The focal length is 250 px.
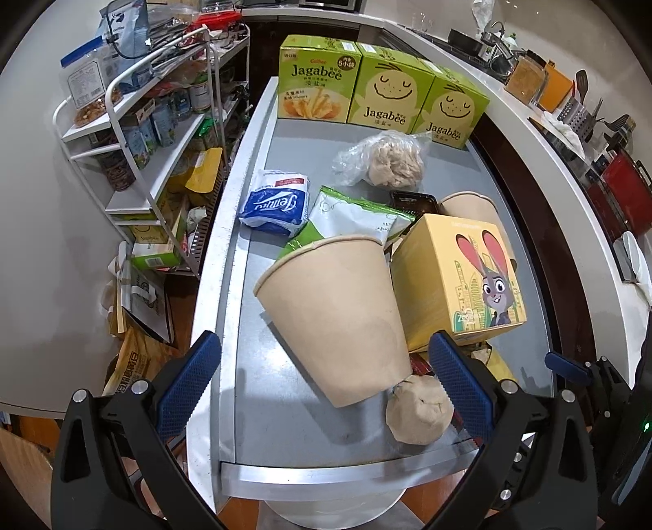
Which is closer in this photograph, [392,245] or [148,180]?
[392,245]

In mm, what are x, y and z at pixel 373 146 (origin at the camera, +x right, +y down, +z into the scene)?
(48, -116, 219)

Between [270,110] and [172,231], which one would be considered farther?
[172,231]

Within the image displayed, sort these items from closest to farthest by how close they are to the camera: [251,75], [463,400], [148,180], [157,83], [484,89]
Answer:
[463,400] → [484,89] → [157,83] → [148,180] → [251,75]

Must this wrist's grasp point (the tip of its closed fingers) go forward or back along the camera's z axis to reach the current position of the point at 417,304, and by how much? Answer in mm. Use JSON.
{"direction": "forward", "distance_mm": 32}

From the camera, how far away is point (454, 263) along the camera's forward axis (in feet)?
0.462

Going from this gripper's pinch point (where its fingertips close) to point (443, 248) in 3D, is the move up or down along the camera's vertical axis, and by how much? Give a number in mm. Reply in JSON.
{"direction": "up", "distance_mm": 47}

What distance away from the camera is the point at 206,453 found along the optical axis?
0.118 m

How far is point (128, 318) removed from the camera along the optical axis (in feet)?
1.644

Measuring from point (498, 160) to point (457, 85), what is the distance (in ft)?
0.453

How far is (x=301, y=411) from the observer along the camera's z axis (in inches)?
6.22

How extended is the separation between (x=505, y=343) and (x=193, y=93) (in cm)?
95.1

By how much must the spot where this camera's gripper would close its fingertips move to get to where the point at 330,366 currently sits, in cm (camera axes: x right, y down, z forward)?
(0.4, 1.6, -1.0)

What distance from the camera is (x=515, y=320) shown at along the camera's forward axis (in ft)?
0.424

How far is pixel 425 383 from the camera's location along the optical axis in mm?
153

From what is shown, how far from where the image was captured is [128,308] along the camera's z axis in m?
0.494

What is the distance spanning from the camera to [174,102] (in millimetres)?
547

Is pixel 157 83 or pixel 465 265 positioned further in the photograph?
pixel 157 83

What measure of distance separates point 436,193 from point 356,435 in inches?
10.85

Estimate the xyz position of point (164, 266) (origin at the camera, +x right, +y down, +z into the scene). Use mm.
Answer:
(-474, -1, 642)

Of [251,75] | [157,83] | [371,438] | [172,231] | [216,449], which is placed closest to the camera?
[216,449]

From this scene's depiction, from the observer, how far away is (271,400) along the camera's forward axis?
159mm

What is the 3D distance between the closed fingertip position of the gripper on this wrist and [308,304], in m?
0.017

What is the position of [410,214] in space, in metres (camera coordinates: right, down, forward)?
(0.077, -0.046, 0.210)

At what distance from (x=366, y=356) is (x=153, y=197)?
604mm

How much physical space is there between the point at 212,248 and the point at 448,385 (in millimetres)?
185

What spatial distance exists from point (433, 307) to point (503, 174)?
311 millimetres
